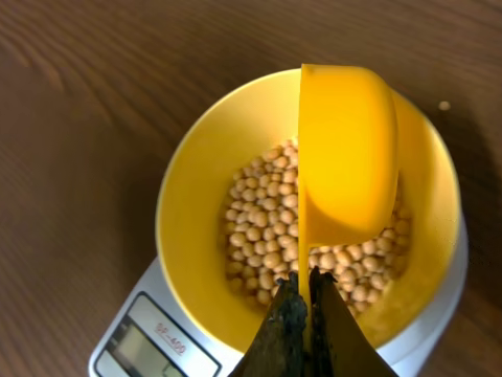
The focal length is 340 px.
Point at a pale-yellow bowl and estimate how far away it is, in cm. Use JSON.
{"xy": [248, 124], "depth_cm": 16.7}
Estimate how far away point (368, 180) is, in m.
0.094
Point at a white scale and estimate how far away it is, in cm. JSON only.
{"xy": [152, 345], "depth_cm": 19.3}
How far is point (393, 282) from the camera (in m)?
0.148
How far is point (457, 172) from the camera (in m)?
0.204
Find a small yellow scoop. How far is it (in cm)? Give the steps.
Pixel: (347, 126)
Edges: (298, 184), (395, 184)
Size in the image = 395 − 298 = 97 px
True size ≈ 2.8 cm
Depth = focal length × true size ÷ size in the image = 340 × 2.8 ÷ 97 = 9.8 cm
